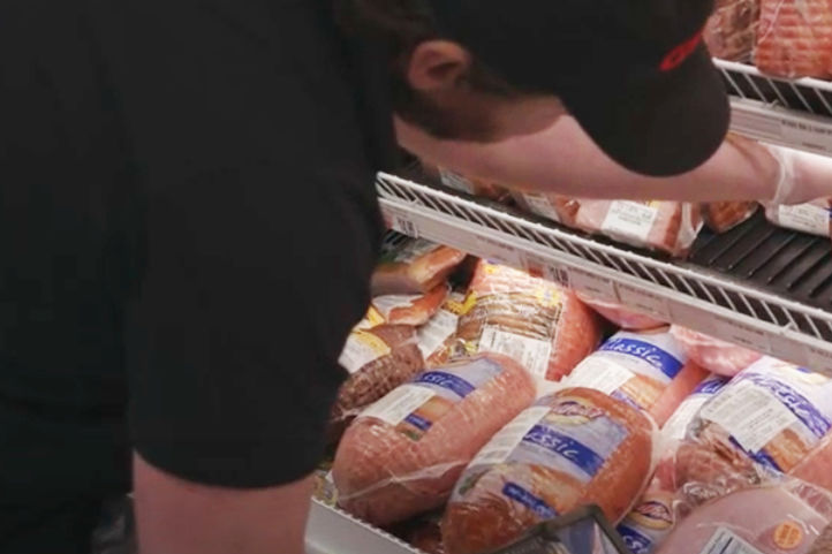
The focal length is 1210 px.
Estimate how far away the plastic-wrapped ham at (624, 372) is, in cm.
188.0
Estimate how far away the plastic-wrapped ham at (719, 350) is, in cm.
182.5
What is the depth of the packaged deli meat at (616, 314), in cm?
198.5
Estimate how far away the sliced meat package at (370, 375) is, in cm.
192.0
